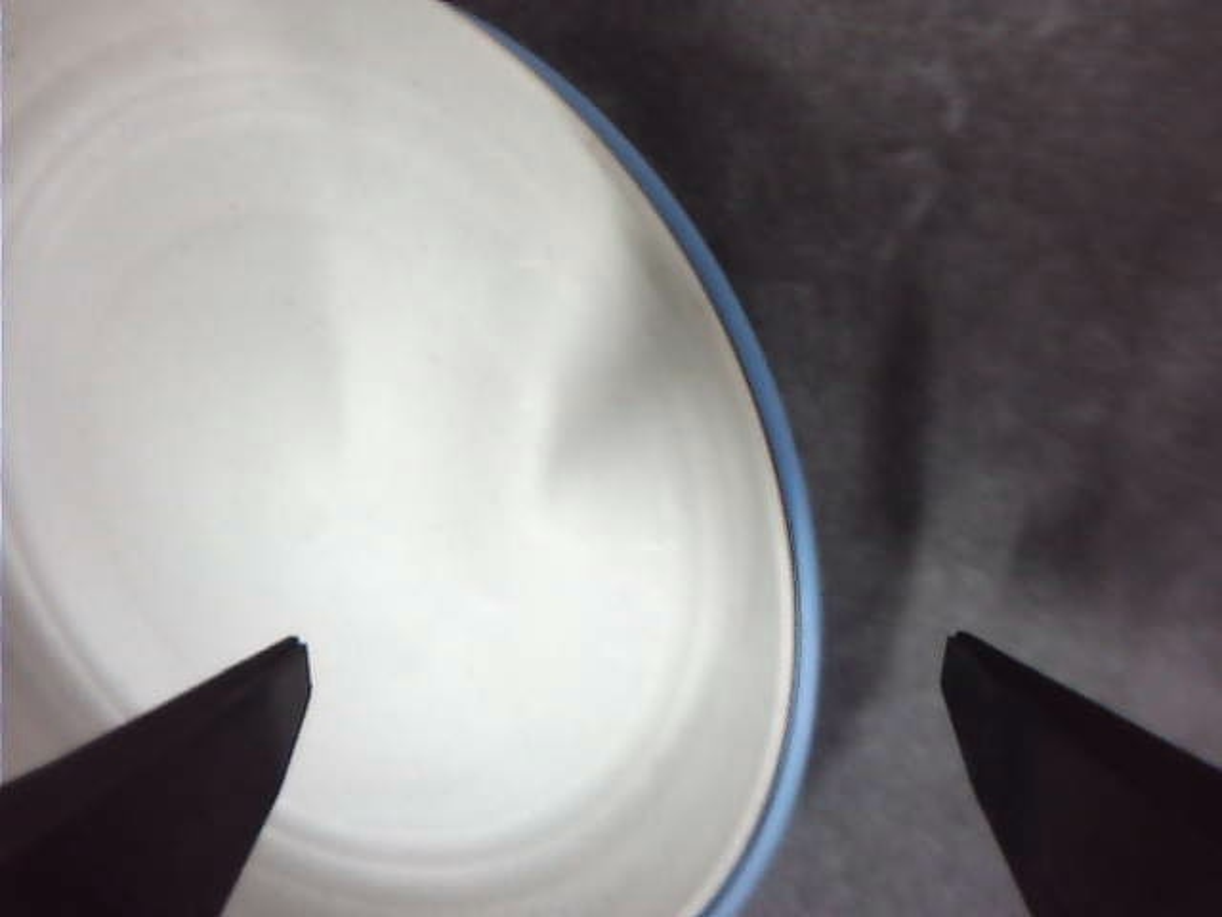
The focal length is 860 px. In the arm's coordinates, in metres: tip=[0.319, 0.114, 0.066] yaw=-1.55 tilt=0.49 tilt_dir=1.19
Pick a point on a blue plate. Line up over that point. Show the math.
Blue plate: at (772, 461)
Going straight down, the gripper lands at: (711, 594)
Gap right in the image: about 0.010 m
Gap up in the image: about 0.026 m
Image right, in the arm's axes = (cos(yaw), sin(yaw)) = (cos(-1.55), sin(-1.55)) = (0.021, -1.000)
Image up, in the arm's axes = (-sin(yaw), cos(yaw)) = (1.000, 0.021)
Move = gap right * image right + gap up * image up = 0.010 * (0.021, -1.000) + 0.026 * (1.000, 0.021) = (0.026, -0.009) m
New position = tip + move = (0.319, 0.114) + (0.026, -0.009) = (0.345, 0.105) m
Length of the move = sqrt(0.026^2 + (-0.009)^2) = 0.028 m
Lined up before moving (within 0.02 m)? 0.028 >= 0.02, so no
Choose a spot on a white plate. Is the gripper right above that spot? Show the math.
White plate: at (380, 381)
Going straight down, the gripper lands at: (711, 594)
Gap right in the image: about -0.074 m
Gap up in the image: about 0.034 m
Image right, in the arm's axes = (cos(yaw), sin(yaw)) = (cos(-1.55), sin(-1.55)) = (0.021, -1.000)
Image up, in the arm's axes = (-sin(yaw), cos(yaw)) = (1.000, 0.021)
Move = gap right * image right + gap up * image up = -0.074 * (0.021, -1.000) + 0.034 * (1.000, 0.021) = (0.032, 0.075) m
New position = tip + move = (0.319, 0.114) + (0.032, 0.075) = (0.351, 0.189) m
Length of the move = sqrt(0.032^2 + 0.075^2) = 0.082 m
Lined up (within 0.02 m)? 0.082 >= 0.02, so no
